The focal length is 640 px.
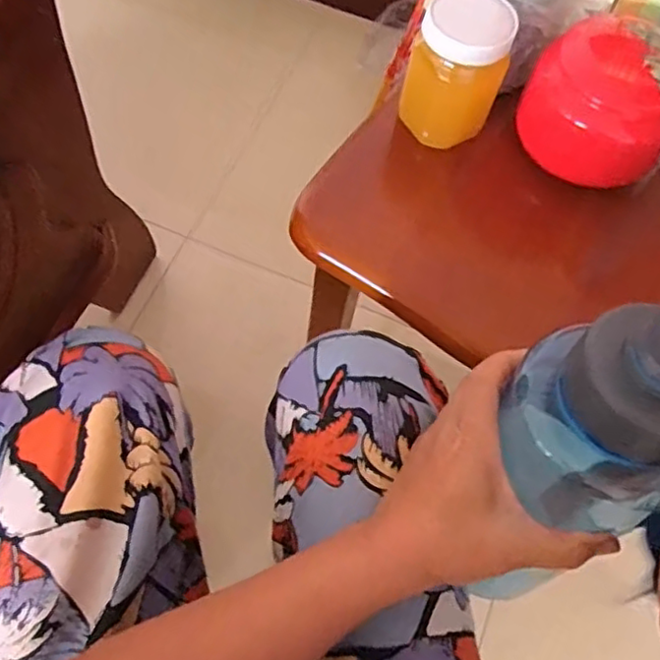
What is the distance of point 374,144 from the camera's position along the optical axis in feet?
1.936

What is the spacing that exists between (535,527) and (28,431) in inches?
12.16

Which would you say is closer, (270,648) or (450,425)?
(270,648)

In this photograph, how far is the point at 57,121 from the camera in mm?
646

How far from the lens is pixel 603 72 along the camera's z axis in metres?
0.516

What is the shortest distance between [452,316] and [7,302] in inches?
17.33

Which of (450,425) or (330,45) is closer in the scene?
(450,425)

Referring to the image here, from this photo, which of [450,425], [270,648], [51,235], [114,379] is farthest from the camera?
[51,235]

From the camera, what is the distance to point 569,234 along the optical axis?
0.555 meters

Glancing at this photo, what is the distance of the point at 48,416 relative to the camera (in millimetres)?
397

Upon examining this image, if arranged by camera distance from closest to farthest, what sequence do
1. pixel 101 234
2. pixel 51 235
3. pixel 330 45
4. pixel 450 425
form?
pixel 450 425 → pixel 51 235 → pixel 101 234 → pixel 330 45

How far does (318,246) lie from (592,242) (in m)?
0.230

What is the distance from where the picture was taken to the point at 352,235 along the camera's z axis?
532mm

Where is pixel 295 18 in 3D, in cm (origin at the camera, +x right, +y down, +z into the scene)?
(-6.3, -55.7, 117.2)

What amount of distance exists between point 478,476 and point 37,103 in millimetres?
529

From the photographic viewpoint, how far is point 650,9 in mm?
593

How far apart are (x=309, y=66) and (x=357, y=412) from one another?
3.032 ft

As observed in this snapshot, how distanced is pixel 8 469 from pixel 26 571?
6.5cm

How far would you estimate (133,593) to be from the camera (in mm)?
387

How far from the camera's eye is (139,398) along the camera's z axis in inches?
16.32

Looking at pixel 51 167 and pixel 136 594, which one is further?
pixel 51 167

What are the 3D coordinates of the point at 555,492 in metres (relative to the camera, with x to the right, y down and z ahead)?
(0.121, 0.088, 0.350)

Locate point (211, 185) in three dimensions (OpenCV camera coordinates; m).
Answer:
(-0.195, -0.237, 1.058)
